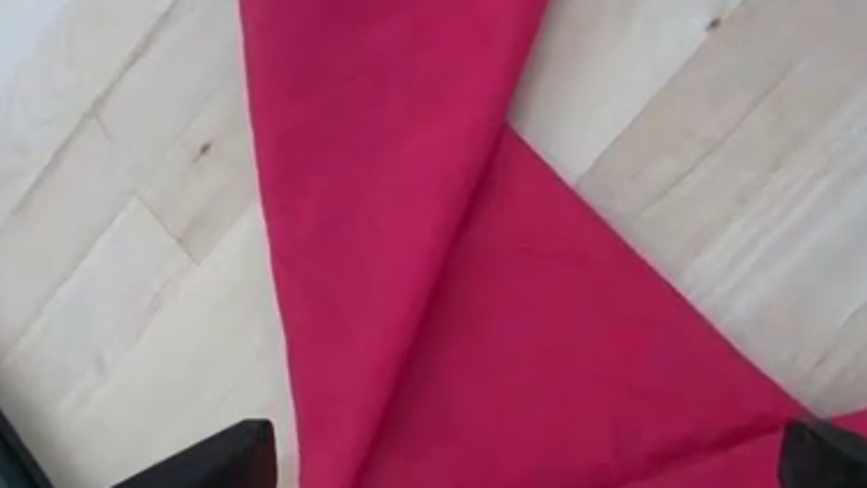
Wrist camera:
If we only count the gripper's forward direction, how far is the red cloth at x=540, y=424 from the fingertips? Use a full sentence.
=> For the fingertips to be even with the red cloth at x=540, y=424, the arm must advance 12.8 cm.
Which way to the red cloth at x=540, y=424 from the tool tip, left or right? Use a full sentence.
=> In this image, the red cloth at x=540, y=424 sits on the gripper's right.
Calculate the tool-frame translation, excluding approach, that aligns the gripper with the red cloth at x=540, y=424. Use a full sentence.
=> The in-plane displacement from the gripper axis to the red cloth at x=540, y=424 amounts to 1.4 cm to the right and 6.0 cm down.
